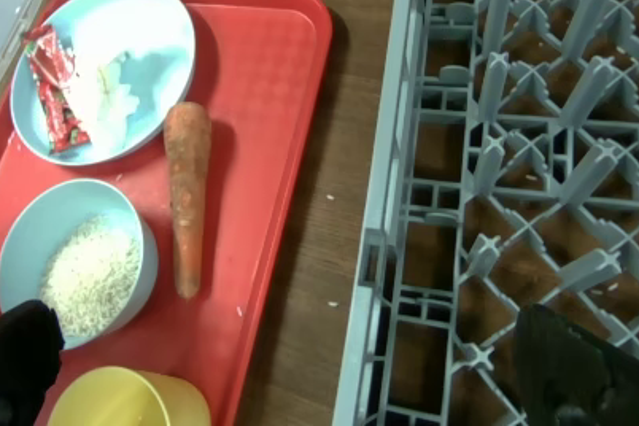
How far should you strafe to line up with the carrot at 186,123?
left 7.4 cm
How far left/right must the TCP travel to sit in line with the bowl at 81,201?
left 15.4 cm
Report the distance the bowl at 81,201 lies ahead of the fingertips along the gripper's heading.
approximately 26.2 cm
